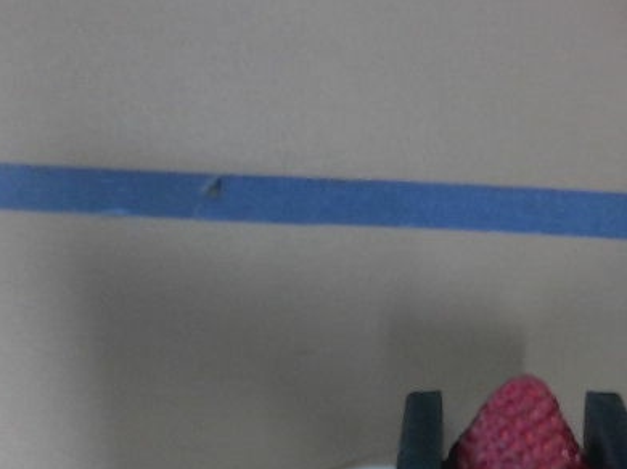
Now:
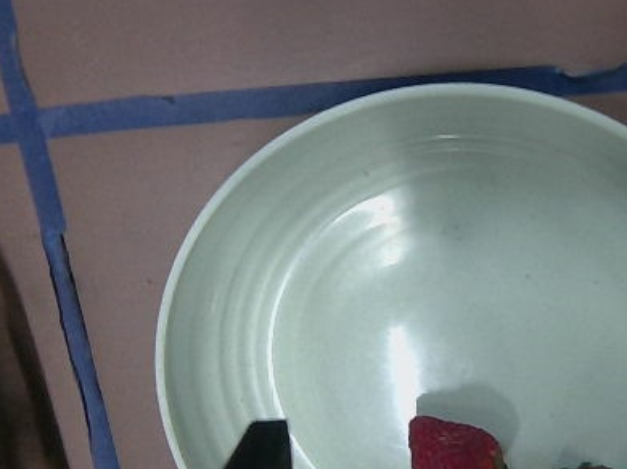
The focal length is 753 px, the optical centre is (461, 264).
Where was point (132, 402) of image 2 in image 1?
out of view
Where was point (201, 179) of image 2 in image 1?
out of view
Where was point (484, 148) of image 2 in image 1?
out of view
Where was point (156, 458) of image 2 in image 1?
out of view
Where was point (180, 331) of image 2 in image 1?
out of view
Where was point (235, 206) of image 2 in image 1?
out of view
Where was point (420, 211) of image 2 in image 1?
out of view
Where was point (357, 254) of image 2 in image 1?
out of view
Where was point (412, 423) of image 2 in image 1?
out of view
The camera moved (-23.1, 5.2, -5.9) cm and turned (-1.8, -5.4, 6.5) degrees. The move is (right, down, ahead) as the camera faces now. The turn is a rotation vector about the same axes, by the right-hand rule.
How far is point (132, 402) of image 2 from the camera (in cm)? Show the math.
In image 1: out of view, so can't triangulate
Estimated depth ~ 27.7 cm
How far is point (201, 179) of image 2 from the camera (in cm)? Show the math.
In image 1: out of view, so can't triangulate
Estimated depth ~ 25.1 cm
